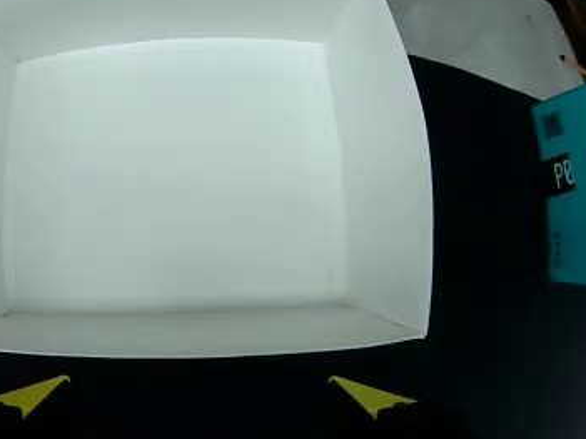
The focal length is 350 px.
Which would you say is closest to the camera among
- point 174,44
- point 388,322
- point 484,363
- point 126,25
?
point 388,322

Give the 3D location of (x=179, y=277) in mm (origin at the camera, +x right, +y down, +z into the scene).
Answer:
(-109, 57, 326)

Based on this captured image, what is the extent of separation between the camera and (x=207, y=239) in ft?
1.10

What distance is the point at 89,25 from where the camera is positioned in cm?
28.4

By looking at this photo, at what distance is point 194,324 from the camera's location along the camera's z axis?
0.895 feet

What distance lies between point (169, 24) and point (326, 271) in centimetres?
30.8

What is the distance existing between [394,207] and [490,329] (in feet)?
0.96

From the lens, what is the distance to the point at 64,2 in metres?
0.23

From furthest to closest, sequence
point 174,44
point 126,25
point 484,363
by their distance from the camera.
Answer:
point 484,363 → point 174,44 → point 126,25

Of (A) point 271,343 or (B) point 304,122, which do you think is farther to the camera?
(B) point 304,122

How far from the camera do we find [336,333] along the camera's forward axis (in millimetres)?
255

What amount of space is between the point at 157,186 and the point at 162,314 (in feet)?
0.42

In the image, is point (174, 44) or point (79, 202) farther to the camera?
point (174, 44)

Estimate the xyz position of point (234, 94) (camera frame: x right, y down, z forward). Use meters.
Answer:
(-0.057, -0.134, 0.357)

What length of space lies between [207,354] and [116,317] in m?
0.14

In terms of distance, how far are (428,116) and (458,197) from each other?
108 mm

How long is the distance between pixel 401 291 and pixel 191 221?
0.673 feet

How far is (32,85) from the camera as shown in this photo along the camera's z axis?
0.979 feet

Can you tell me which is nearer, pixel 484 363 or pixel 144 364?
pixel 144 364

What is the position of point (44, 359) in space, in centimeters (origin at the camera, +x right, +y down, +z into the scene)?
(-25.3, 14.7, 27.9)

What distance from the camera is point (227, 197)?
34.5cm

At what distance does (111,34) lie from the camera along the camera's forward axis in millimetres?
309

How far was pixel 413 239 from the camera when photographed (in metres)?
0.26
